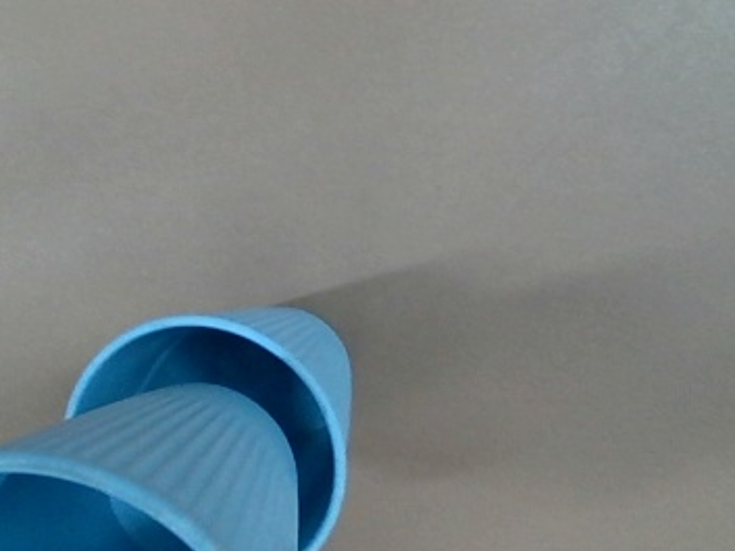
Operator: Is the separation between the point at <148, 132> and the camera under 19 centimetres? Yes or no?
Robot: No.
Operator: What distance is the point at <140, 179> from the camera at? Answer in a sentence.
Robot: From the viewpoint of this photo, the point at <140, 179> is 32 centimetres away.
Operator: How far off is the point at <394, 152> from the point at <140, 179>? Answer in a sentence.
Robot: The direct distance between the point at <140, 179> and the point at <394, 152> works out to 10 centimetres.
